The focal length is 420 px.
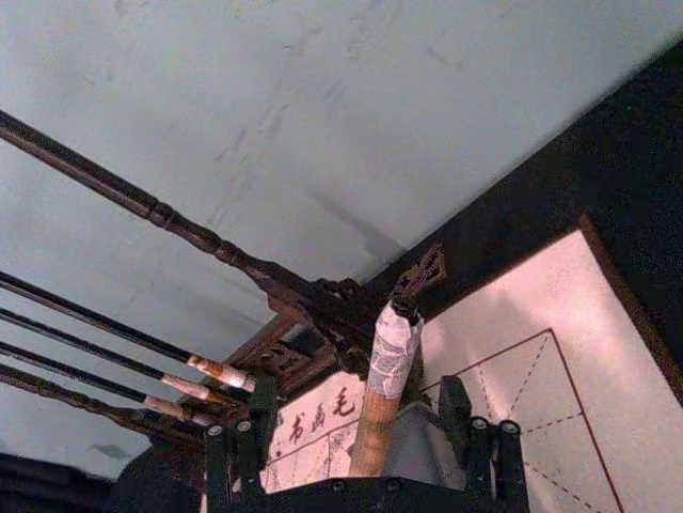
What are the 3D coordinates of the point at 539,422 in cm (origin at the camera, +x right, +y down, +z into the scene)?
(10.4, 8.6, 21.7)

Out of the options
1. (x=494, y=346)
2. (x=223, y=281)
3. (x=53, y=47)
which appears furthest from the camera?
(x=223, y=281)

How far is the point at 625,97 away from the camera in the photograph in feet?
0.912

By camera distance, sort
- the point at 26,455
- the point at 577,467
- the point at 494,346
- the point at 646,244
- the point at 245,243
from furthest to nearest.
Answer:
the point at 26,455 > the point at 245,243 > the point at 494,346 > the point at 646,244 > the point at 577,467

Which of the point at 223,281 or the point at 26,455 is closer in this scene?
the point at 223,281

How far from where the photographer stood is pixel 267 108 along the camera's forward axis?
31.1 centimetres

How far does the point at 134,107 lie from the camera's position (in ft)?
1.029

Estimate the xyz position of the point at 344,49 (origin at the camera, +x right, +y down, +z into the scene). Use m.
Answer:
(0.003, -0.139, 0.281)

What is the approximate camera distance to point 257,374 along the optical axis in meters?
0.334

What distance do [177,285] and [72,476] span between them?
710 mm

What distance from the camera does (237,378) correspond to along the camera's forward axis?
31.4cm

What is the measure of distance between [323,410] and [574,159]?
0.284 m

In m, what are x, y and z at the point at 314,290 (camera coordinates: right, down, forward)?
(-0.016, 0.021, 0.270)

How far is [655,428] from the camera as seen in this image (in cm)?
17.6

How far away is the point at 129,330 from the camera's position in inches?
11.19

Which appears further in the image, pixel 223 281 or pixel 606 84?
pixel 223 281

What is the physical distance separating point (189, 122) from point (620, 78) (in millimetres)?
312

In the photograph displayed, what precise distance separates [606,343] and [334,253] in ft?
0.830

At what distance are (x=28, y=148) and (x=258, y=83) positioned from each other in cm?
15.3

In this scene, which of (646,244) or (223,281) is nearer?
(646,244)

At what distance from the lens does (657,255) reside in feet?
0.693

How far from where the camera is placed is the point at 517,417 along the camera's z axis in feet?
0.749

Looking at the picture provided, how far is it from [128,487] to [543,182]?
2.789 ft
